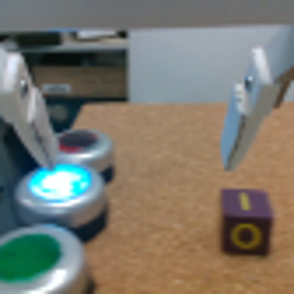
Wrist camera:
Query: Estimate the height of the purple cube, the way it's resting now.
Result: ~0.036 m
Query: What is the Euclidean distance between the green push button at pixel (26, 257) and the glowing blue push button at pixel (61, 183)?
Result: ~0.070 m
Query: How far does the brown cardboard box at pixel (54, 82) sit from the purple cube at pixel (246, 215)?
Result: ~1.433 m
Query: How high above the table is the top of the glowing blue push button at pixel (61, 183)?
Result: ~0.047 m
